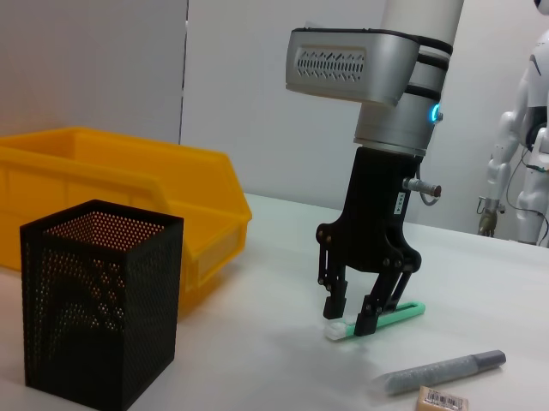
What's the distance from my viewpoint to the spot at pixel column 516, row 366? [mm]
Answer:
431
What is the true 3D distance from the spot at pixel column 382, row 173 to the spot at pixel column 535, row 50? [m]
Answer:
1.805
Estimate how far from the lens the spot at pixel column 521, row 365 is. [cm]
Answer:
43.3
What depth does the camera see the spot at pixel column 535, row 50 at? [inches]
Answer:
73.2
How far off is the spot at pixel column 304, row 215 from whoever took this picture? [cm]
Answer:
76.7
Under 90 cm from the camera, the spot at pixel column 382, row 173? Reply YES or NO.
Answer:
YES
